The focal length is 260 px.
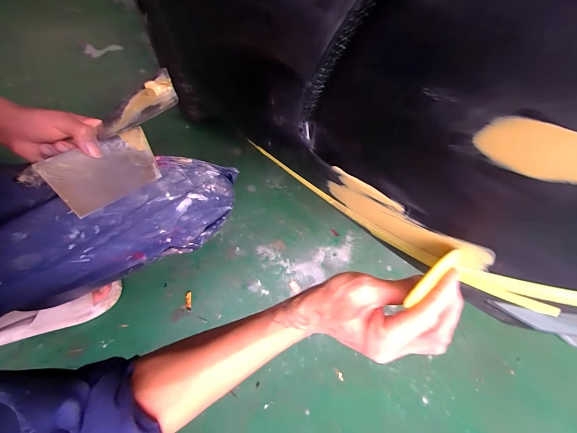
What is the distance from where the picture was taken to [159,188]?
15.81 inches

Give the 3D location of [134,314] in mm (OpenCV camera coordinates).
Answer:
(-327, 210, 564)

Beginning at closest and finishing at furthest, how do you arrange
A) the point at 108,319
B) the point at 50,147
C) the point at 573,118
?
the point at 573,118, the point at 50,147, the point at 108,319

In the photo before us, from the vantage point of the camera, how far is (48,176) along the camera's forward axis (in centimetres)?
29.8

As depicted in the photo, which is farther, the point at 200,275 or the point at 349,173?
the point at 200,275

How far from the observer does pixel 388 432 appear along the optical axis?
0.465 m

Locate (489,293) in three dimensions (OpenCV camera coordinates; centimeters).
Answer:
(19.0, 7.2, 25.0)

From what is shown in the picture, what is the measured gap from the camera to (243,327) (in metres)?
0.267

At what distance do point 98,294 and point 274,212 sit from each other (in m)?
0.421

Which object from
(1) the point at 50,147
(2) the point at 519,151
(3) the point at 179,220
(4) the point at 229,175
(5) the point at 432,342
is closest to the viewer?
(2) the point at 519,151

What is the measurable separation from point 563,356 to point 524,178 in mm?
614

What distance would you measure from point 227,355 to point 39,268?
25.7cm

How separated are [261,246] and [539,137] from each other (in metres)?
0.563

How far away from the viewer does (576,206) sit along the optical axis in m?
0.138

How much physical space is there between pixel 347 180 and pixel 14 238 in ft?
1.238

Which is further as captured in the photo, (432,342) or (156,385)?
(156,385)

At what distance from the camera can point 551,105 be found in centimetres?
11.6

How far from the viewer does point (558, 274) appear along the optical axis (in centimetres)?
19.0

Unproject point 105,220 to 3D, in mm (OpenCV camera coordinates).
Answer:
(-247, 5, 357)

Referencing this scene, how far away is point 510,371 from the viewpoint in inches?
20.01

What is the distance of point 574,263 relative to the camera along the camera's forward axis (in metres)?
0.172

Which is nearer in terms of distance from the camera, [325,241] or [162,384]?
[162,384]

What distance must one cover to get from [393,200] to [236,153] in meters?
0.644
